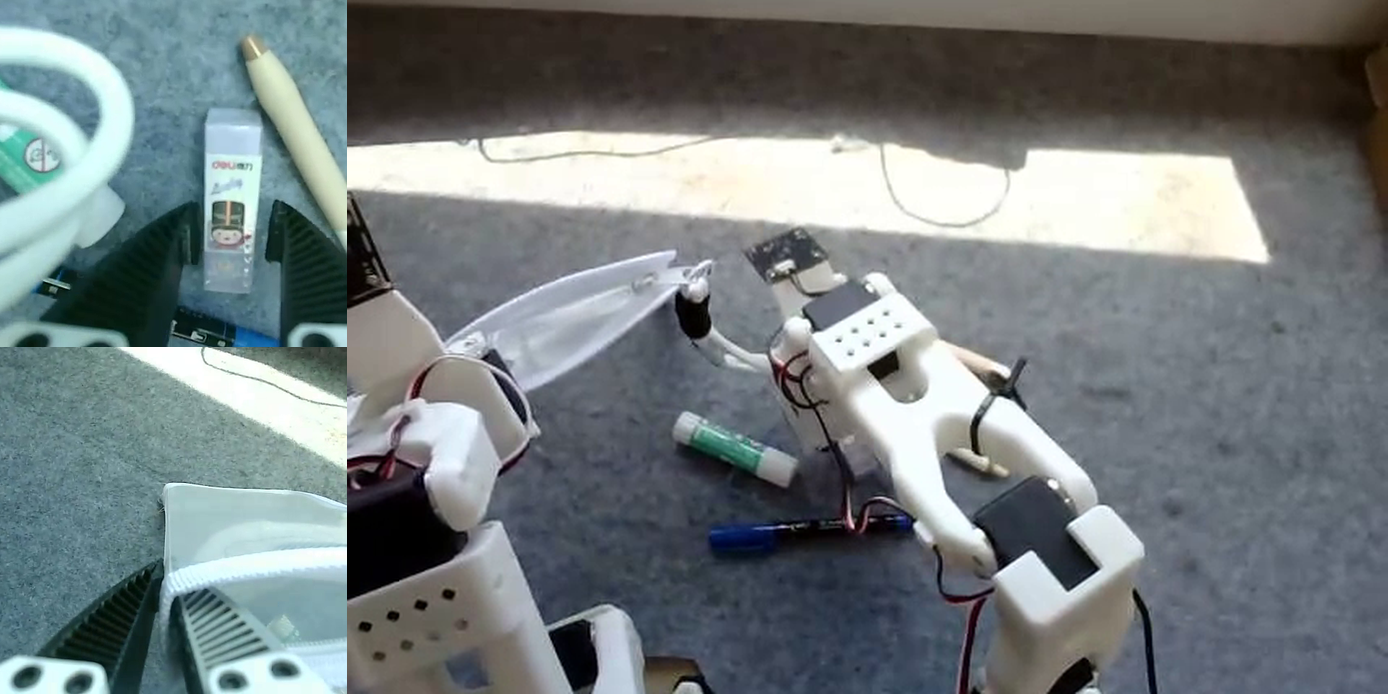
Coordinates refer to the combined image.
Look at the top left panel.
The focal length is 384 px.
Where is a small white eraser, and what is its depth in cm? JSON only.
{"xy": [233, 185], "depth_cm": 10.9}
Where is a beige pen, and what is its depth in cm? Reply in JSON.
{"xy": [302, 143], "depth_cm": 11.2}
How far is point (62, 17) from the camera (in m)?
0.11
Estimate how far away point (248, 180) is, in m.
0.11
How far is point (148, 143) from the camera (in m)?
0.12
